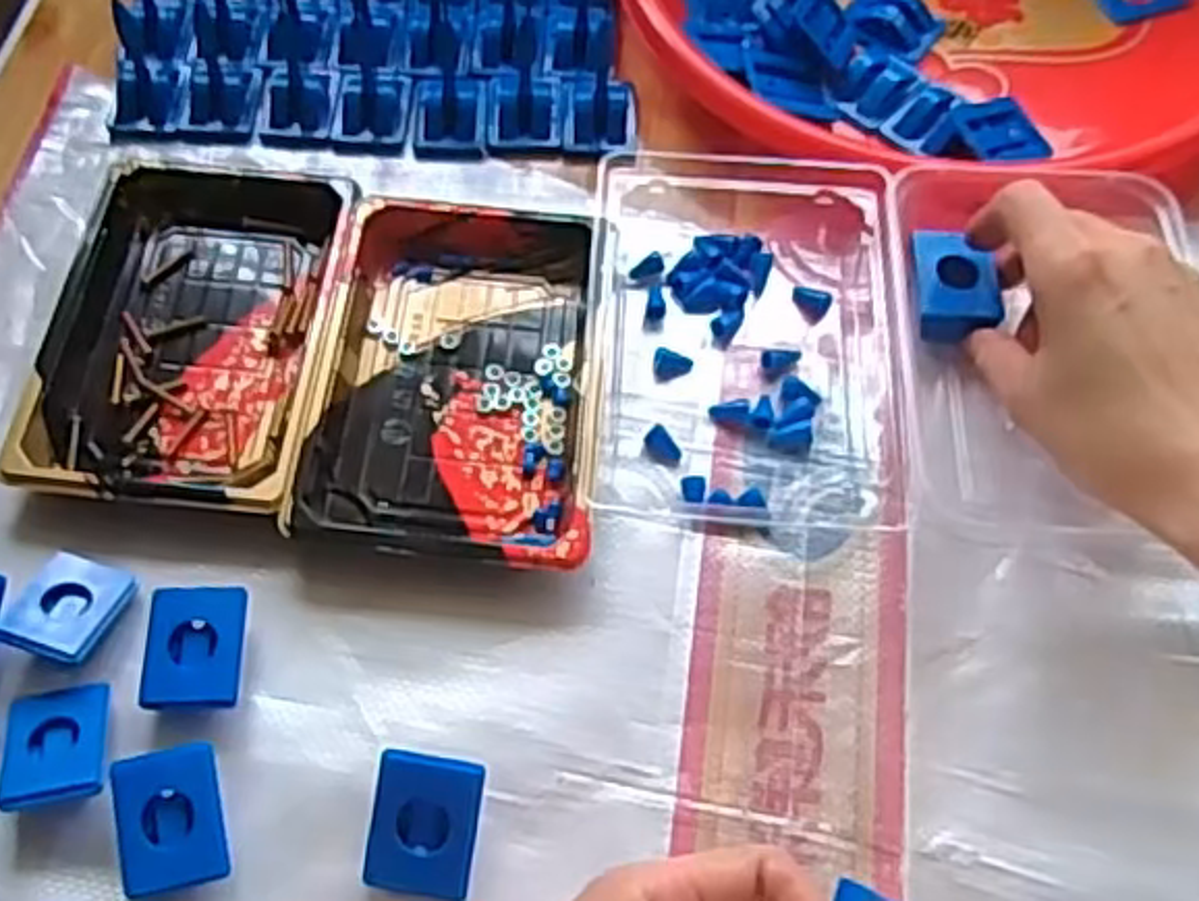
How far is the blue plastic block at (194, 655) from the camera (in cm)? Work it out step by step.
Endpoints: (196, 586), (195, 709)
True span ≈ 4.3 cm
Span in the image = √((196 − 195)² + (709 − 586)²) = 123 px
Focal length ≈ 1200 px
Distance = focal length × true span ÷ span in the image = 1200 × 4.3 ÷ 123 = 42.0 cm
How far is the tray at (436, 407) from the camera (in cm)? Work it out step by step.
Endpoints: (436, 203), (436, 551)
True span ≈ 13.6 cm
Span in the image = 551 − 203 = 348 px
Distance = focal length × true span ÷ span in the image = 1200 × 13.6 ÷ 348 = 46.9 cm
